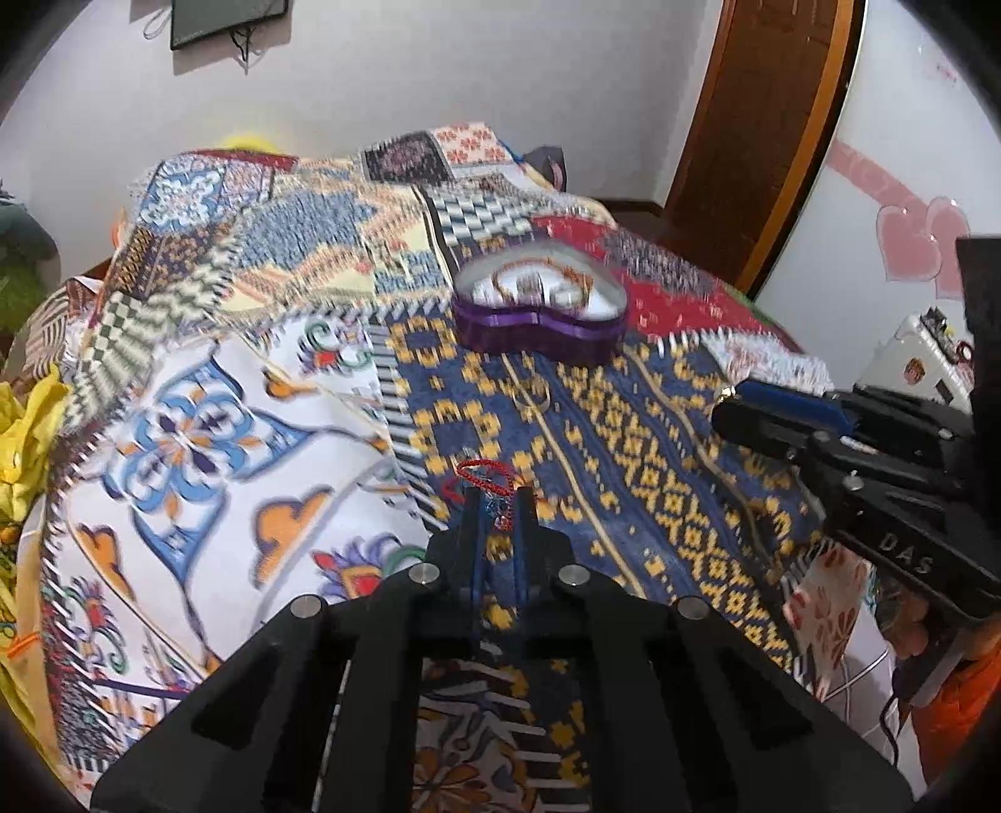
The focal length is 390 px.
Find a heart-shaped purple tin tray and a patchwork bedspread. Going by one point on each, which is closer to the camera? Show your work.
Heart-shaped purple tin tray: pixel (571, 317), depth ≈ 18.8 cm
Patchwork bedspread: pixel (227, 371), depth ≈ 15.7 cm
Compare the depths: 15.7 < 18.8
Answer: patchwork bedspread
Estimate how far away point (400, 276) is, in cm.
26.1
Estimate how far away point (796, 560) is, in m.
0.137
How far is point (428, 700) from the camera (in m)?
0.079
